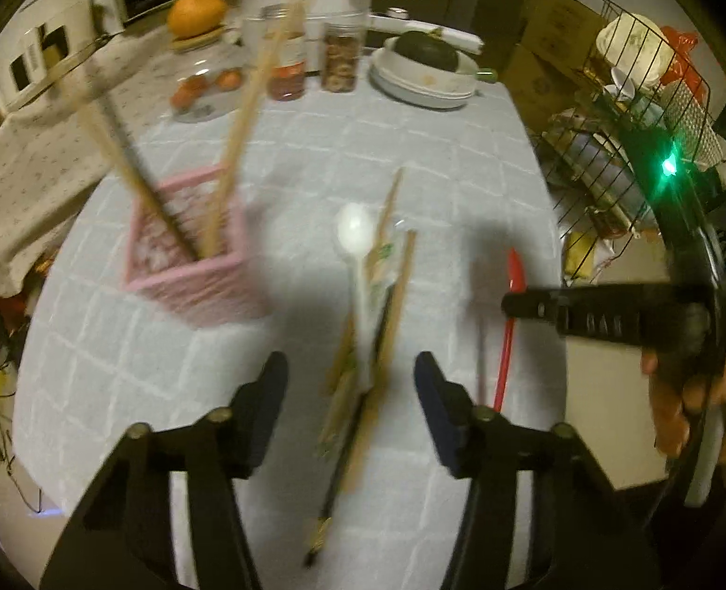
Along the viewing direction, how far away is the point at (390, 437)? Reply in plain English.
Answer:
19.9 centimetres or so.
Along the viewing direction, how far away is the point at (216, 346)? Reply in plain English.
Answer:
20.7 centimetres or so.
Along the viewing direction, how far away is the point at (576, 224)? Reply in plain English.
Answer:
46.7 centimetres or so.
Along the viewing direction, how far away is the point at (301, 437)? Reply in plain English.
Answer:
19.2 centimetres or so.
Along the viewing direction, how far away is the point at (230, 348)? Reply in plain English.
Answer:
20.9 centimetres or so.
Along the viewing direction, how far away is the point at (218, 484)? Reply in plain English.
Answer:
5.0 centimetres or so.
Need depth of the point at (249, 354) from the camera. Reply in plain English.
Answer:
20.9 centimetres.
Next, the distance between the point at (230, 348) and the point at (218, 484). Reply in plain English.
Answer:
Around 17.4 centimetres.
